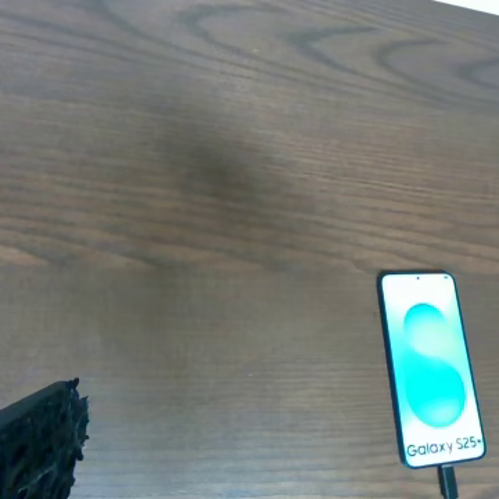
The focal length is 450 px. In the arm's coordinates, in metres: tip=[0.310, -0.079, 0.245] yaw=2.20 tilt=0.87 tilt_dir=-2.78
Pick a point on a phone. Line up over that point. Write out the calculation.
Phone: at (440, 434)
Where the gripper would land: (198, 421)
Error right in the image ≈ 0.191 m
Error up in the image ≈ -0.008 m
Image right, in the arm's axes = (cos(yaw), sin(yaw)) = (cos(2.20), sin(2.20)) = (-0.589, 0.808)
Image up, in the arm's axes = (-sin(yaw), cos(yaw)) = (-0.808, -0.589)
Move = error right × image right + error up × image up = 0.191 × (-0.589, 0.808) + (-0.008) × (-0.808, -0.589) = (-0.106, 0.159) m
Goal = tip + move = (0.310, -0.079) + (-0.106, 0.159) = (0.204, 0.080) m
Length of the move = √((-0.106)² + 0.159²) = 0.191 m
Already lined up (within 0.02 m)? 0.191 ≥ 0.02, so no
